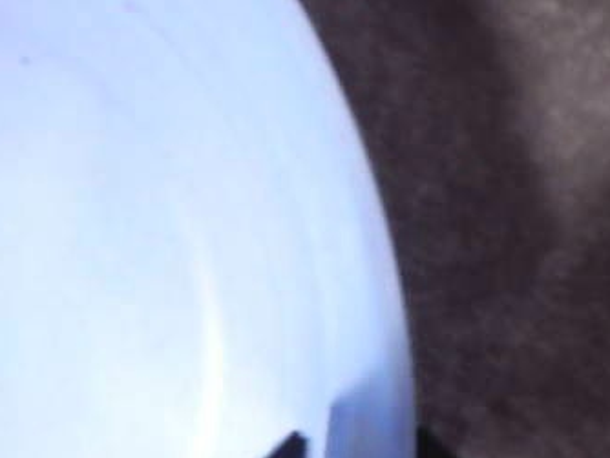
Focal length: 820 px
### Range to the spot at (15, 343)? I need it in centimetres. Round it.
approx. 15 centimetres

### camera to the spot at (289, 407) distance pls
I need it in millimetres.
approx. 126 millimetres

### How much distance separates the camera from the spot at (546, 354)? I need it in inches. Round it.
approx. 5 inches

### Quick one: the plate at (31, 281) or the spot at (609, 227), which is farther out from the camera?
the plate at (31, 281)

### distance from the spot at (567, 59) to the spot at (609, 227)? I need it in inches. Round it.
approx. 1 inch

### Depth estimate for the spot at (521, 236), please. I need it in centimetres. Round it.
approx. 12 centimetres

